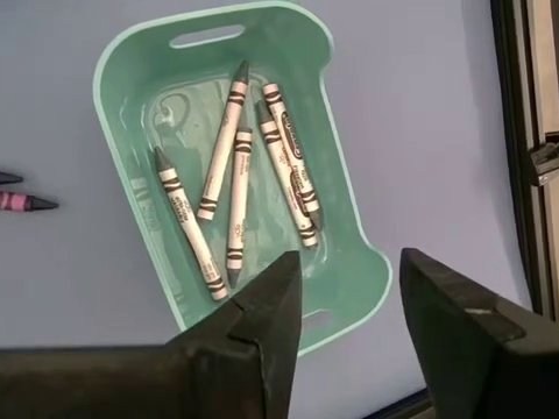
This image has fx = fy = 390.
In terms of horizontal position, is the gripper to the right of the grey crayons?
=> yes
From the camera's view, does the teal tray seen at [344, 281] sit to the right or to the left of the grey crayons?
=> right
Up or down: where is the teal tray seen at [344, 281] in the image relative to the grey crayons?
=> down
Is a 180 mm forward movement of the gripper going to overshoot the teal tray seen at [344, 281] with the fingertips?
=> yes
